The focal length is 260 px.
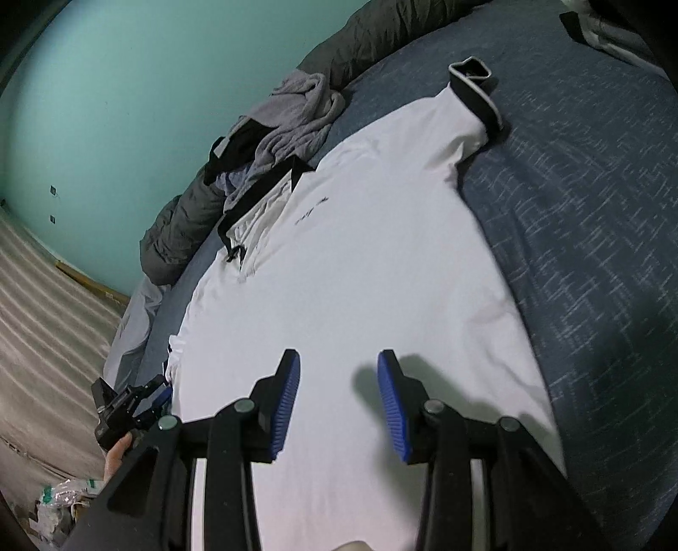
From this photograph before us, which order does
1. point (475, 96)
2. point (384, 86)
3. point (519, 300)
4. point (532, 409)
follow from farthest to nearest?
point (384, 86), point (475, 96), point (519, 300), point (532, 409)

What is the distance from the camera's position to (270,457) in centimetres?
6.5

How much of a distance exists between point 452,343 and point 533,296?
48mm

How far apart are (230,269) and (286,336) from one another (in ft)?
0.845

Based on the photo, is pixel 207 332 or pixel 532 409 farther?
pixel 207 332

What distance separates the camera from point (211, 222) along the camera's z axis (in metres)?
0.865

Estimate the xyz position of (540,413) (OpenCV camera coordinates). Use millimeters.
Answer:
(79, 49, 70)

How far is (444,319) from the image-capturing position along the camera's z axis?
0.410ft

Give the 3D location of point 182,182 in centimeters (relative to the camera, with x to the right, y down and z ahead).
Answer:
(-85.7, -58.0, 115.4)

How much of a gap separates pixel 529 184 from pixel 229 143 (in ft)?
2.899

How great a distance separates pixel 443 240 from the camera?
147mm

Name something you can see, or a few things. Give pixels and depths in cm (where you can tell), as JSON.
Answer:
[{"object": "dark olive quilt", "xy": [182, 229], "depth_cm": 86.7}, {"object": "teal wall", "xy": [126, 85]}]

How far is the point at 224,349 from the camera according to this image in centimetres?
28.4

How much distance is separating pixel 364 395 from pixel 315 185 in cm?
26.3

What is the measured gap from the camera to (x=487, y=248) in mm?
127

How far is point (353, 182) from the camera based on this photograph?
0.249 meters

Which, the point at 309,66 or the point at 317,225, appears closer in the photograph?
the point at 317,225

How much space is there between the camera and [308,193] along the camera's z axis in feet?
1.039
